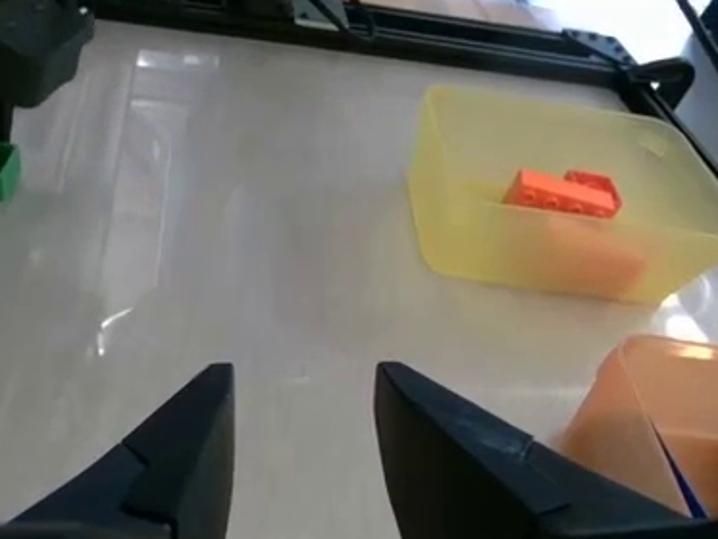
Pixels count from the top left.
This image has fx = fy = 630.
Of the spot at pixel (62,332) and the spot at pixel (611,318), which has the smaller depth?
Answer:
spot at pixel (62,332)
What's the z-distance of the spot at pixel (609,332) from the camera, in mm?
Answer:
409
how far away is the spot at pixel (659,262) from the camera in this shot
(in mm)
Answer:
406
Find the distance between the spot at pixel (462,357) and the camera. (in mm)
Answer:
363
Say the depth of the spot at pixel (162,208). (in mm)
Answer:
382
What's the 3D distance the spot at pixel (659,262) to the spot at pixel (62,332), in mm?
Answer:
347
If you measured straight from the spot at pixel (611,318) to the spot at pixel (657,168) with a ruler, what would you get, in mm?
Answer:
126
